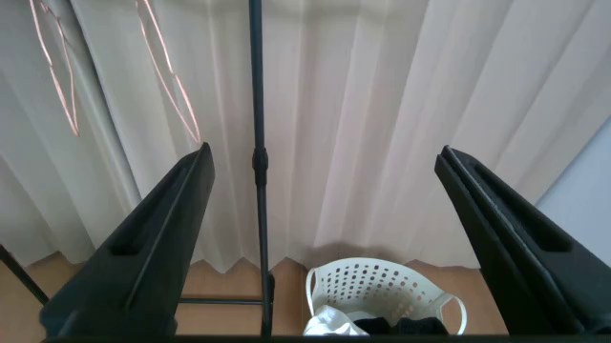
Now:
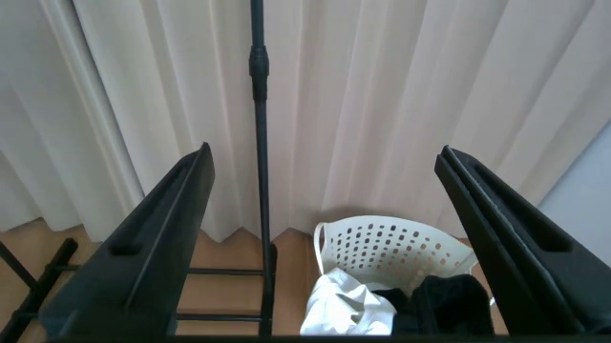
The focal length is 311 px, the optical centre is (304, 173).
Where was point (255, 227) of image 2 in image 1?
[254, 255]
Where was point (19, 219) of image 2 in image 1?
[40, 252]
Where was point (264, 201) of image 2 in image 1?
[264, 255]
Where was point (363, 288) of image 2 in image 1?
[348, 325]
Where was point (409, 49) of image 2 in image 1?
[387, 124]
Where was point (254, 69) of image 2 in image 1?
[256, 168]
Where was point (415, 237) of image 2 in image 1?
[396, 276]
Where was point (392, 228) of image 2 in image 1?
[376, 267]
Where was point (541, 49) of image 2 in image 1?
[499, 124]
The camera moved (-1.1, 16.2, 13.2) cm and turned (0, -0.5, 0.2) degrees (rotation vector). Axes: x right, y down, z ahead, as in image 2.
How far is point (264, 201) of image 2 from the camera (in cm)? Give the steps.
In image 1: (264, 255)
Lens distortion: small
Without the rotation = (264, 255) rotated by (0, 0.5, -0.2) degrees = (267, 255)
Disparity in y = 255 − 201 = 54 px
Pixels from centre = 255 − 173 = 82 px
Depth = (focal length × move down − pixels from centre × move ahead) ÷ disparity = (311 × 16.2 − 82 × 13.2) ÷ 54 = (5038.2 − 1082.4) ÷ 54 = 3955.8 ÷ 54 = 73.3 cm
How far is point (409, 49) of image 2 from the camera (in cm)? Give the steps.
In image 1: (387, 124)
Lens distortion: small
Without the rotation = (387, 124) rotated by (0, 0.5, -0.2) degrees = (390, 124)
Disparity in y = 124 − 49 = 75 px
Pixels from centre = 124 − 173 = -49 px
Depth = (focal length × move down − pixels from centre × move ahead) ÷ disparity = (311 × 16.2 − (-49) × 13.2) ÷ 75 = (5038.2 − (-646.8)) ÷ 75 = 5685 ÷ 75 = 75.8 cm
